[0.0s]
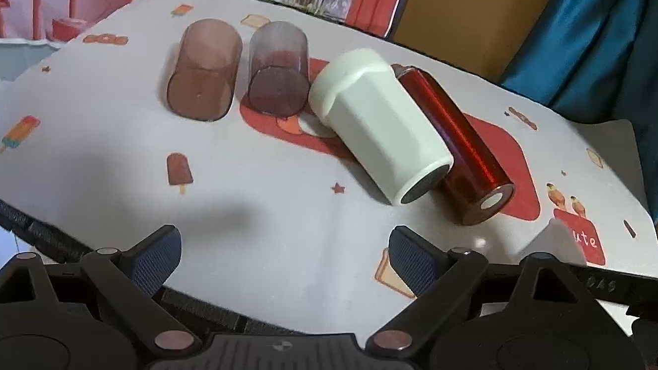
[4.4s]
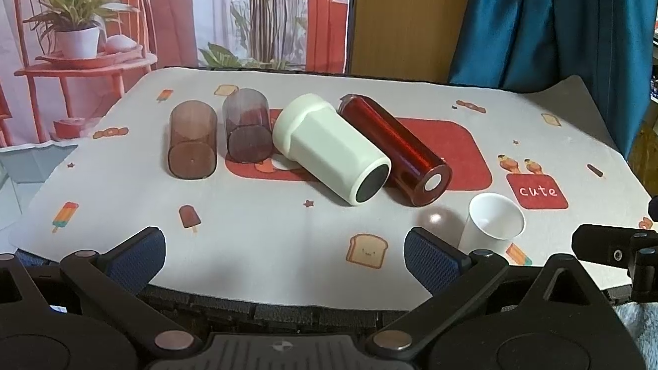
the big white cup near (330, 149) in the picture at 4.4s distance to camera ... 0.421 metres.
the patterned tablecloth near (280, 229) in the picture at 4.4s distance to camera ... 0.407 metres.
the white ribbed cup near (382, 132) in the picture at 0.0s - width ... 0.075 metres.
